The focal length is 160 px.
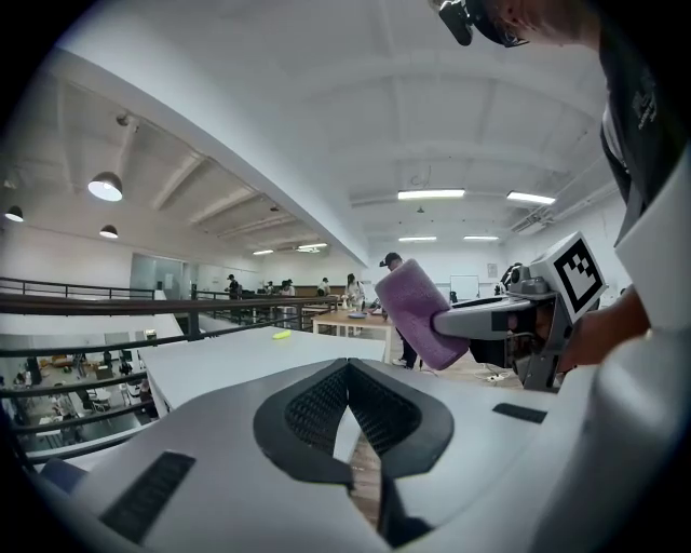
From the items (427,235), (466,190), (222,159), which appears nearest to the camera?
(222,159)

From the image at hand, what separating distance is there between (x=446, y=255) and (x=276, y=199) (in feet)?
19.797

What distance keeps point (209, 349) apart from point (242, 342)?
0.211 metres

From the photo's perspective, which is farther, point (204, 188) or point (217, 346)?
point (204, 188)

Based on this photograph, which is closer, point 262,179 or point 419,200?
point 262,179

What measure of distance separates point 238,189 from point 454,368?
609.1 cm

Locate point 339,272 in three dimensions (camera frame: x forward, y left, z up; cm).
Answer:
(612.5, 21.7, 27.8)

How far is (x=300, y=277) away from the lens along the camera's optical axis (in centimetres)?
643.7

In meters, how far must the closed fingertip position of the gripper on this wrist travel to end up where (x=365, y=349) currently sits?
0.890

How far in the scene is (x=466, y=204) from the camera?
380.2 cm

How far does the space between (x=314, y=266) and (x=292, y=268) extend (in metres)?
1.003

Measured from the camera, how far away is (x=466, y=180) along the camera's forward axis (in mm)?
3006

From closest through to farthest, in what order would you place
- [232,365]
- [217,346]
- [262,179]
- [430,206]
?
[232,365]
[217,346]
[262,179]
[430,206]

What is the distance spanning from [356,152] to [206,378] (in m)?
3.699

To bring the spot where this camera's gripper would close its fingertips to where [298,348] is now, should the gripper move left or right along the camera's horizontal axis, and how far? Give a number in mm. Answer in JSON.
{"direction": "left", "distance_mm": 277}

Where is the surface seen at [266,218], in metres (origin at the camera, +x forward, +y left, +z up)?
(5.036, 2.676, 2.083)

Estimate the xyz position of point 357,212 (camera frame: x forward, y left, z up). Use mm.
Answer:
(4723, -381, 2056)

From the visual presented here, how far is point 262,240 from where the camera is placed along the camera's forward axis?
254.11 inches

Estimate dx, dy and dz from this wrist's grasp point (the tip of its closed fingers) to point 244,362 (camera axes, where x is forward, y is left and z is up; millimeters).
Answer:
(511, 459, -316)

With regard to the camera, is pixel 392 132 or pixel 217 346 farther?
pixel 392 132

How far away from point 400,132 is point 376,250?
14.356 feet

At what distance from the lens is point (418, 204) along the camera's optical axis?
416.7 cm

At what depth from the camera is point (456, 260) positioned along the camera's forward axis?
18.027 ft

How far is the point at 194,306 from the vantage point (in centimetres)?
82.9

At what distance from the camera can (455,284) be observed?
543.6cm

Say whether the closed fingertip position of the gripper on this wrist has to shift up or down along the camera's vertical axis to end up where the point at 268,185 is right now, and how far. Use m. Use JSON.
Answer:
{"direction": "up", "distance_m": 1.059}

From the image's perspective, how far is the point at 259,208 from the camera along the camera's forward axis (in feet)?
14.545
